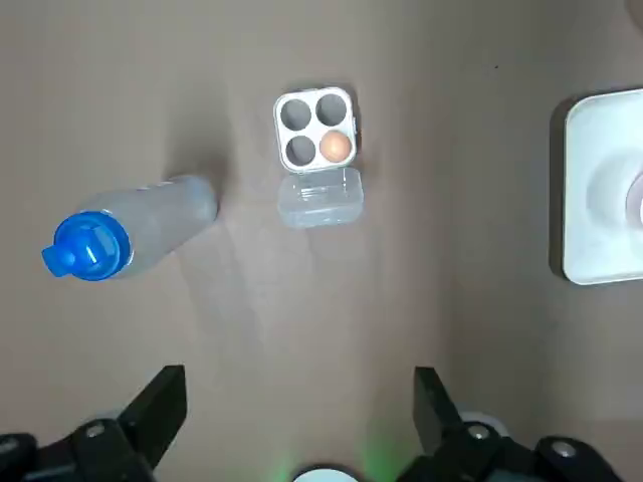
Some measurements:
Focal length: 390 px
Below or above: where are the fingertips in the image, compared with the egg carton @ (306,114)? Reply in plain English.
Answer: In the image, the fingertips are below the egg carton @ (306,114).
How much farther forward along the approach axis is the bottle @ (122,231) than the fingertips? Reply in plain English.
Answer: Looking down the gripper's axis, the fingertips are behind the bottle @ (122,231) by 19.3 cm.
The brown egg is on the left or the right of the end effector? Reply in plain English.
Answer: Relative to my fingers, the brown egg is on my right.
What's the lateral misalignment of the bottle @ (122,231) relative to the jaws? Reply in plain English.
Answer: The arm's lateral step to align the jaws with the bottle @ (122,231) is 17.4 cm left.
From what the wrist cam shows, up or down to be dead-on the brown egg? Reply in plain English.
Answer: To be aimed dead at the brown egg, I should move in my camera view up.
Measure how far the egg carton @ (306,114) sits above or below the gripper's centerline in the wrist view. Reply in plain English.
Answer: On the wrist cam picture, the egg carton @ (306,114) is away from where the fingers aim, vertically, by 17.8 cm up.
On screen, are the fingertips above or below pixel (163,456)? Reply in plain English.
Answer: In the camera image, the fingertips are above pixel (163,456).
